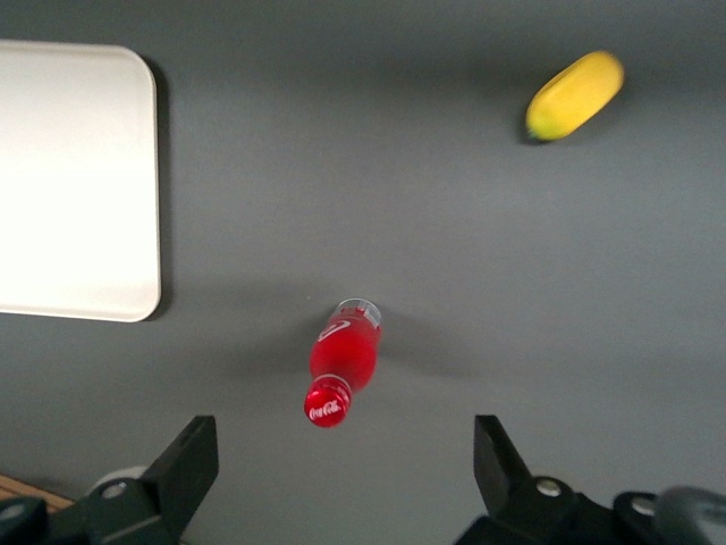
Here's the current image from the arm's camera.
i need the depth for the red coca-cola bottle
About 30.5 cm
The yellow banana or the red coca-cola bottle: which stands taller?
The red coca-cola bottle
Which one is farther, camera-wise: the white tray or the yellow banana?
The white tray
